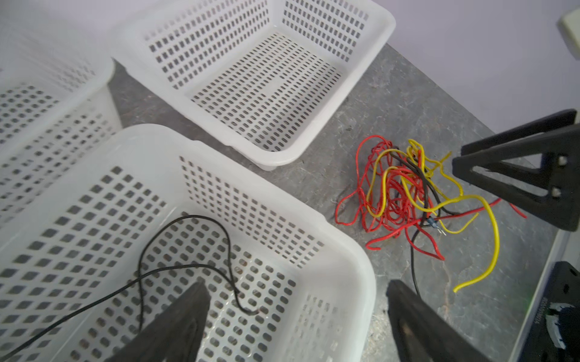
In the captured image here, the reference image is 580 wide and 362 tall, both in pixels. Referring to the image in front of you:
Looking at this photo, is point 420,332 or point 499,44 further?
point 499,44

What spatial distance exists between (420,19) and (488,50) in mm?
156

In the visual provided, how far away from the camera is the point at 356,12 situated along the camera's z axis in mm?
356

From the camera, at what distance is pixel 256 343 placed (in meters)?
0.219

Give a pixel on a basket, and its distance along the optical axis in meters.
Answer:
(269,194), 0.182 meters

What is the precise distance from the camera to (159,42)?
0.277 metres

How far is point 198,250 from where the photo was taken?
0.247m

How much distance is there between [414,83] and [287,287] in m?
0.458

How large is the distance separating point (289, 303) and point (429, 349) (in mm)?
198

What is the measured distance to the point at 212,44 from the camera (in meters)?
0.338

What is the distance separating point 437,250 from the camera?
0.286 metres

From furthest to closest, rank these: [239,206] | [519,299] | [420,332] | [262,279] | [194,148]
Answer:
1. [519,299]
2. [262,279]
3. [239,206]
4. [194,148]
5. [420,332]

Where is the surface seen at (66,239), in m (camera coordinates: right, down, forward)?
(-0.197, 0.049, 0.175)

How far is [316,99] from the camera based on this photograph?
37.3 cm

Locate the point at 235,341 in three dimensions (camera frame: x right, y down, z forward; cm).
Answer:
(-6.3, 16.7, 22.1)

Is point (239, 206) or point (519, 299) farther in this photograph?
point (519, 299)

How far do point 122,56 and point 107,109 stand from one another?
0.062 m

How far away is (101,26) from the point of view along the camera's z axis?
1.152 ft
